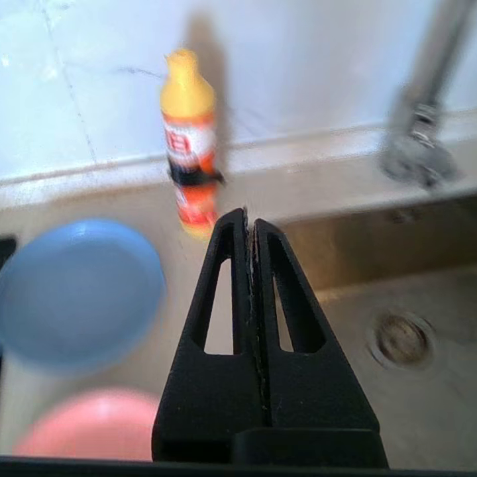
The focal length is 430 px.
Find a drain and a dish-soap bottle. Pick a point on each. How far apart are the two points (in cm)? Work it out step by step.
Drain: at (401, 343), depth ≈ 71.6 cm
Dish-soap bottle: at (186, 90), depth ≈ 43.1 cm
Offset across the image ≈ 47.2 cm
Depth offset = 71.6 − 43.1 = 28.5 cm
Distance = √(offset across the image² + depth offset²) = √(47.2² + 28.5²) = 55.1 cm
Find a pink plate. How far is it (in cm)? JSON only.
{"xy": [98, 426], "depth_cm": 42.6}
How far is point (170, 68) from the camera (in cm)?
42.2
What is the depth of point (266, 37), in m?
0.527
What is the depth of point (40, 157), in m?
0.619
